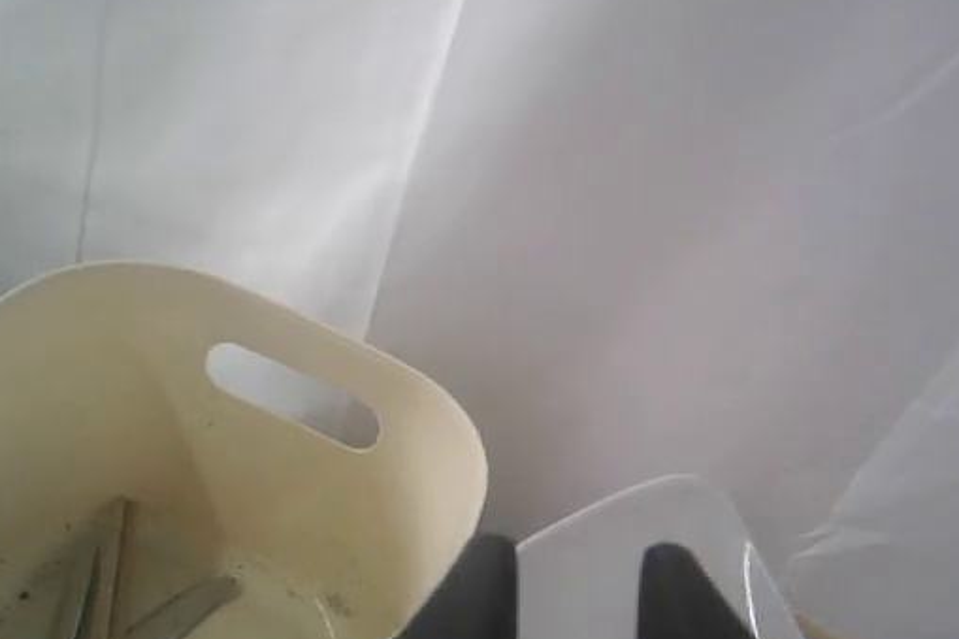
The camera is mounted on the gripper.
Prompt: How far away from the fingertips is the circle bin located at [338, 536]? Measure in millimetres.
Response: about 309 mm

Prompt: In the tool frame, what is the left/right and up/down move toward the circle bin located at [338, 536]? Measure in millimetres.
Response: left: 104 mm; down: 142 mm

